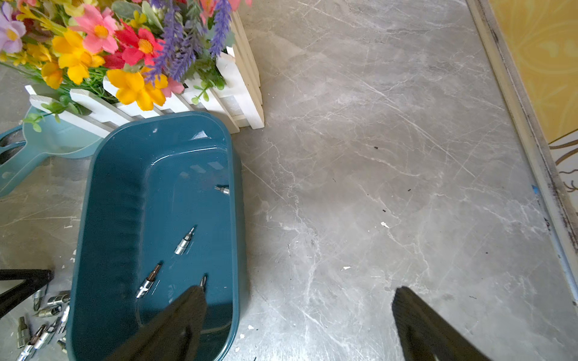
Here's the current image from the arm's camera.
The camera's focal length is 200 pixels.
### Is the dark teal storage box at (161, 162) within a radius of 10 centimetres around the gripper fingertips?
no

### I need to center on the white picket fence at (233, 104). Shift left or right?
Going by the photo, left.

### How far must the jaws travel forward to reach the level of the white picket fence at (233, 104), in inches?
Approx. 7.8 inches.

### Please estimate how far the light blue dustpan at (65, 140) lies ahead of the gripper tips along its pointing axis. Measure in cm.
24.2 centimetres ahead.

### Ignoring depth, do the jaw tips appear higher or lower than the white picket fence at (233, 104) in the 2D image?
The jaw tips are lower in the 2D image.

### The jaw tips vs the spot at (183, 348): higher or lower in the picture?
The jaw tips are higher in the picture.

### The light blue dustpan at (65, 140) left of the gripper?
yes

